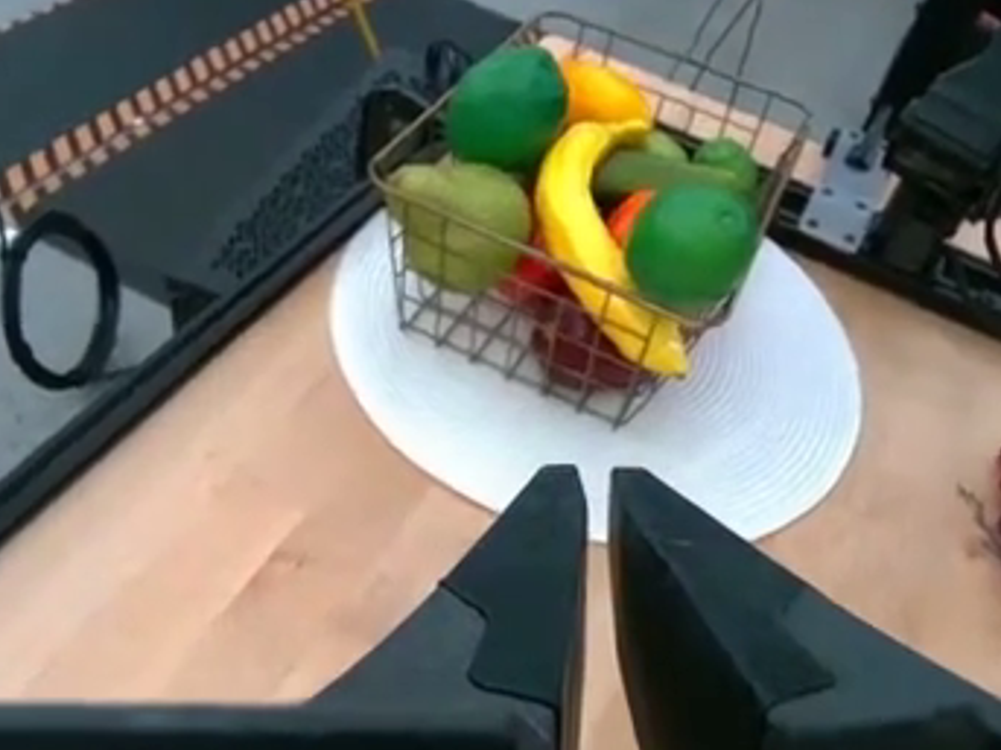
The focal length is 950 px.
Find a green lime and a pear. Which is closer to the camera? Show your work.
Green lime: at (696, 232), depth ~ 48.2 cm
Pear: at (456, 202), depth ~ 54.7 cm
Comparison: 48.2 < 54.7
Closer: green lime
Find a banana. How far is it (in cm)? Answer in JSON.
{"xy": [579, 243], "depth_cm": 55.6}
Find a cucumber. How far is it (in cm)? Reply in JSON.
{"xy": [637, 170], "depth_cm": 62.7}
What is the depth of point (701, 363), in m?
0.651
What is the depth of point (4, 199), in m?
1.913
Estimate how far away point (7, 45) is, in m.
2.310
